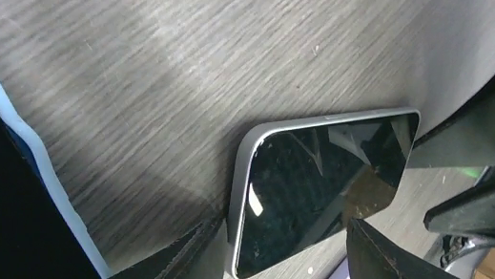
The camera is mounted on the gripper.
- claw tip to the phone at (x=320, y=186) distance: 3.7 cm
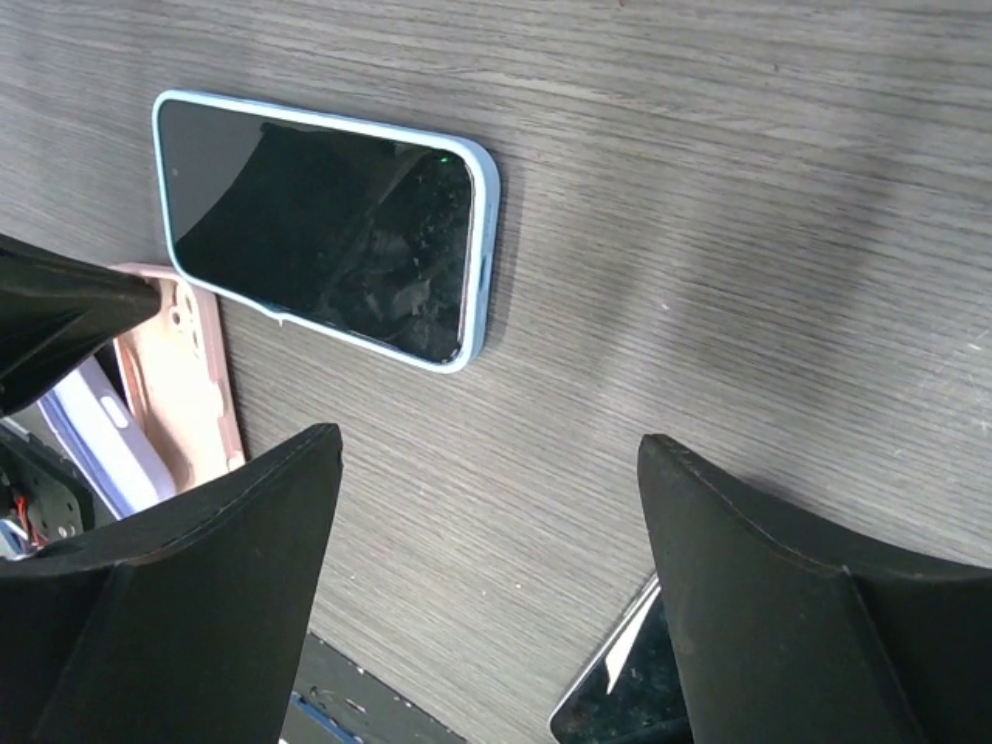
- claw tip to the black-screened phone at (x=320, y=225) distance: 10.9 cm
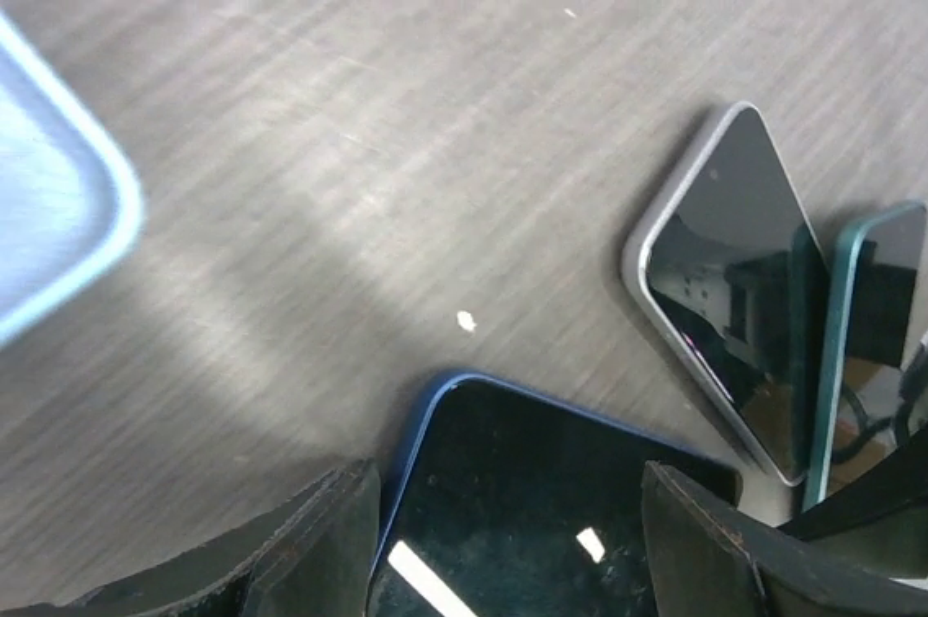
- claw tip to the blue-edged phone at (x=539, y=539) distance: 4.2 cm
